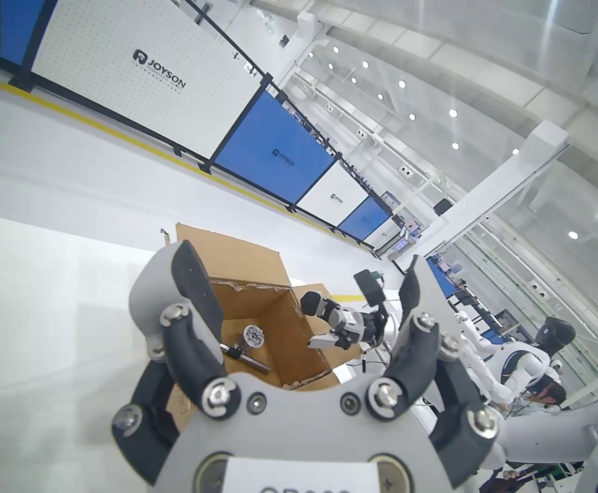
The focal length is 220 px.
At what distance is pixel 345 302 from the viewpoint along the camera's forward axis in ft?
9.003

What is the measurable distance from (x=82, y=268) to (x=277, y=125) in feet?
7.898

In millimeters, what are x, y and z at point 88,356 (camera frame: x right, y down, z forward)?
(-356, 182, 344)

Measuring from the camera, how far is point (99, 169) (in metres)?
1.385

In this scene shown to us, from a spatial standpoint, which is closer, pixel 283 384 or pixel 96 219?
pixel 283 384

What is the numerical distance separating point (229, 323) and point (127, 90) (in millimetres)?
2144

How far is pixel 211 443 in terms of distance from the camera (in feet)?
0.164

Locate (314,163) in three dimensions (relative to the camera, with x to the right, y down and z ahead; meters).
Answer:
(0.144, -1.135, 3.035)

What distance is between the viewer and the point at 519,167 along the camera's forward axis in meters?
4.169

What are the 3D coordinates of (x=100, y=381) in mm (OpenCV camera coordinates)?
(-327, 217, 334)

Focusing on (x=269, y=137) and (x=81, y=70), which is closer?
(x=81, y=70)

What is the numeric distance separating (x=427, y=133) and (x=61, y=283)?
763.5 centimetres

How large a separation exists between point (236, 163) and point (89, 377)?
99.59 inches

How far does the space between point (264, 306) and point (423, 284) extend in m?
0.568

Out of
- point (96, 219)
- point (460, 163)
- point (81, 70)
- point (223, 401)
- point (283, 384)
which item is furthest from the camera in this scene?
point (460, 163)

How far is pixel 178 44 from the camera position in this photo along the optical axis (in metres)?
1.568

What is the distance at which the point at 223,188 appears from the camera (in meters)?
2.441

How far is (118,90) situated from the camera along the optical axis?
1.621 meters

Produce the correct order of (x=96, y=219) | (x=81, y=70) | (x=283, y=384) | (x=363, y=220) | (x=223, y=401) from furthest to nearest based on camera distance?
(x=363, y=220)
(x=81, y=70)
(x=96, y=219)
(x=283, y=384)
(x=223, y=401)

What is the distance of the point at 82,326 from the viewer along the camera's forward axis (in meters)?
0.364

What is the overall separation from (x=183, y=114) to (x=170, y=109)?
0.111 metres

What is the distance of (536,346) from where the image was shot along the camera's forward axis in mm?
1452

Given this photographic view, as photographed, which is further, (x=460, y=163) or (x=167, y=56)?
(x=460, y=163)
